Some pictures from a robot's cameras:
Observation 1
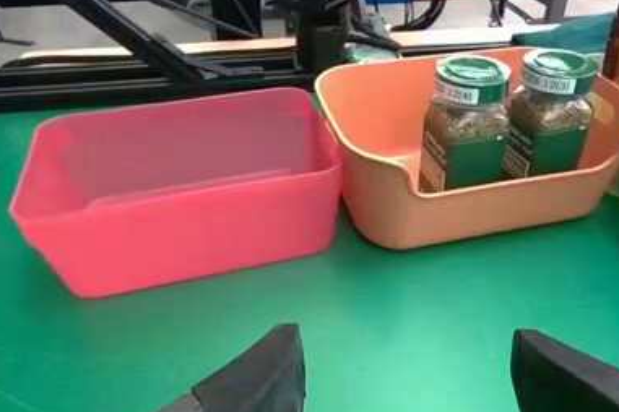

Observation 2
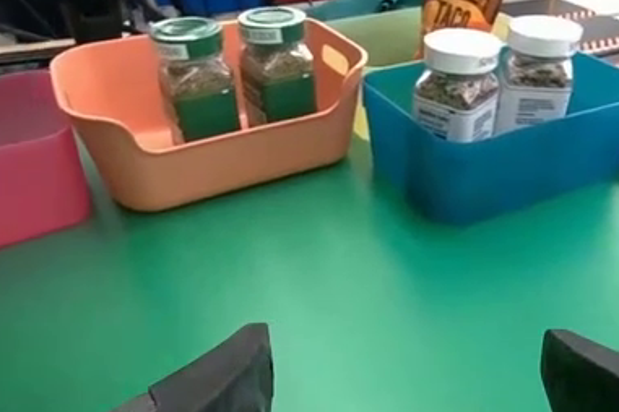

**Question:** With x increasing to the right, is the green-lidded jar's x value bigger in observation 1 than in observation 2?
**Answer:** yes

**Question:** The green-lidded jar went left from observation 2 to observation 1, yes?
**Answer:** no

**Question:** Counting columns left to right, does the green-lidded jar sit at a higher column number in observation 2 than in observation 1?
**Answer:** no

